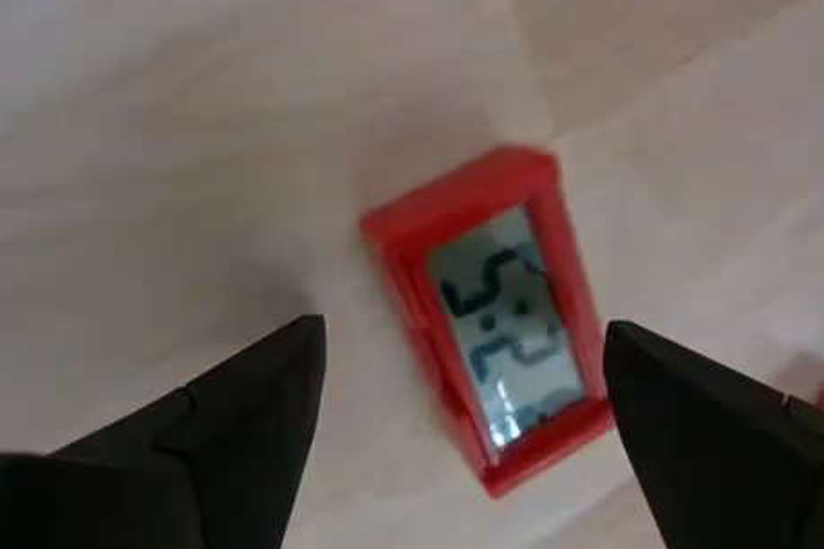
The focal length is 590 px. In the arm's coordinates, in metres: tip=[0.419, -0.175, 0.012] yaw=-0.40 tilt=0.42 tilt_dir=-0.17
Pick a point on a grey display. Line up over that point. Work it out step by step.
Grey display: pixel (497, 344)
Where the gripper would land: (459, 340)
Error right in the picture ~ 0.008 m
Error up in the picture ~ -0.002 m
Picture right, in the arm's axes = (cos(yaw), sin(yaw)) = (cos(-0.40), sin(-0.40)) = (0.921, -0.389)
Picture up, in the arm's axes = (-sin(yaw), cos(yaw)) = (0.389, 0.921)
Move = error right * picture right + error up * picture up = 0.008 * (0.921, -0.389) + (-0.002) * (0.389, 0.921) = (0.007, -0.005) m
Target = tip + move = (0.419, -0.175) + (0.007, -0.005) = (0.426, -0.180) m
Distance to move = sqrt(0.007**2 + (-0.005)**2) = 0.009 m
Lined up before the move (within 0.02 m)? 0.009 < 0.02, so yes
